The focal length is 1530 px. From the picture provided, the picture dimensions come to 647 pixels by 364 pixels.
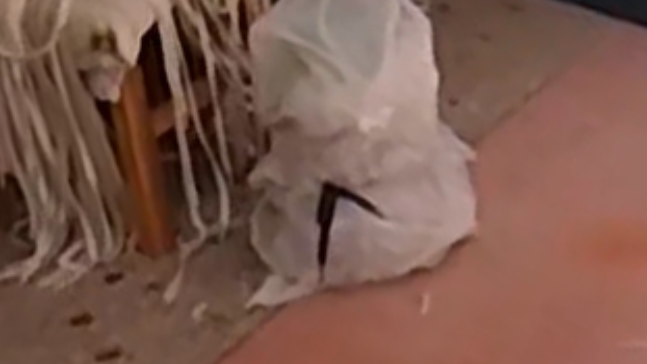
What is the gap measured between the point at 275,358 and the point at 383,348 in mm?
115

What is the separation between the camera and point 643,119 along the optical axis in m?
2.19

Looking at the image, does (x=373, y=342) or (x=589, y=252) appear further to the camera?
(x=589, y=252)

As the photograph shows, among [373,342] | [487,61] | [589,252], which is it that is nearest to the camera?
[373,342]

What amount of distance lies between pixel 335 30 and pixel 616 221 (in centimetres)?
45.1

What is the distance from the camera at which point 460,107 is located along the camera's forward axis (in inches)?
88.83

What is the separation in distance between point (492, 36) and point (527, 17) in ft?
0.45

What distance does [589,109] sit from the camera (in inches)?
87.97

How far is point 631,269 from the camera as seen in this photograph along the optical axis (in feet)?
5.66

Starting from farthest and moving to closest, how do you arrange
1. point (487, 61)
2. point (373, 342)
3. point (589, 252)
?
point (487, 61)
point (589, 252)
point (373, 342)

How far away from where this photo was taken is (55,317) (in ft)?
5.93

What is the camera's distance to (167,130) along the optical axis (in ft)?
6.07

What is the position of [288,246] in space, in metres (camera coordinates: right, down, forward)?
(-0.041, 0.075, 1.771)

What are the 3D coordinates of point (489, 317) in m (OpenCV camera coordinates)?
(0.178, 0.145, 1.638)

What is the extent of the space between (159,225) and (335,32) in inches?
14.94

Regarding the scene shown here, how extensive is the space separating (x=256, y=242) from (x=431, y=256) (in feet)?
0.68

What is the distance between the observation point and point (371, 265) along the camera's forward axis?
5.710 feet

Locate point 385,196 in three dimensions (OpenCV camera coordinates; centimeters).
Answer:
(7.1, 1.7, 174.9)

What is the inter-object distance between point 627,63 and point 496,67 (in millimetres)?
202

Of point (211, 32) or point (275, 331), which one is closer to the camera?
point (275, 331)

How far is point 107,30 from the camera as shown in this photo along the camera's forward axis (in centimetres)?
175.1

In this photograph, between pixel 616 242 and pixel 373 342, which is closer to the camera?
pixel 373 342

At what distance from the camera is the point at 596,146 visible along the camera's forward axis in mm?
2131
